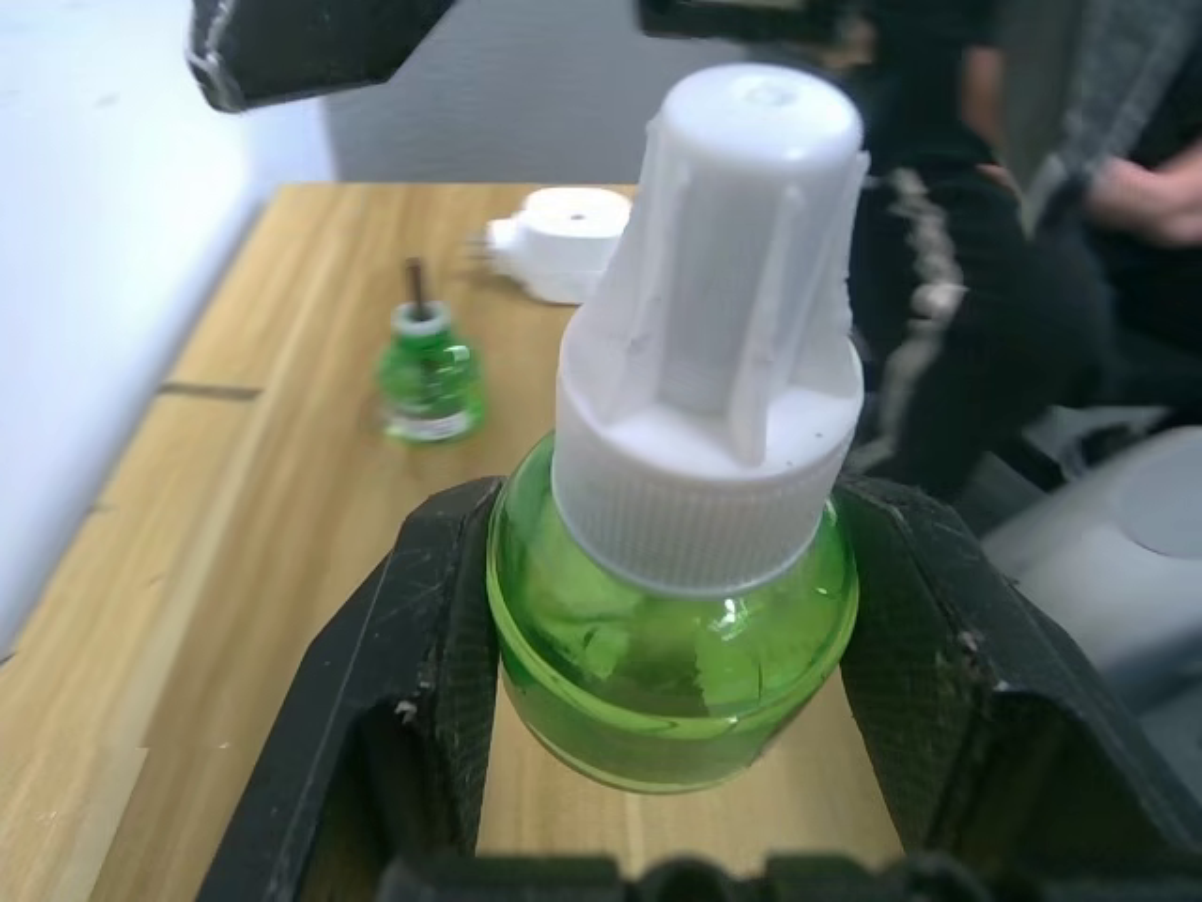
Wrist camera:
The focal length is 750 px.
Which of the green liquid bottle at 665,658 or the white mosquito repellent heater would a ball rolled straight from the camera at constant speed hit first, if aimed at each in turn? Answer: The green liquid bottle.
If an editor dragged the two together until they overlapped, respecting occlusion by depth, which of the white mosquito repellent heater or the ribbed white cap at 724,357 would get covered? Answer: The white mosquito repellent heater.
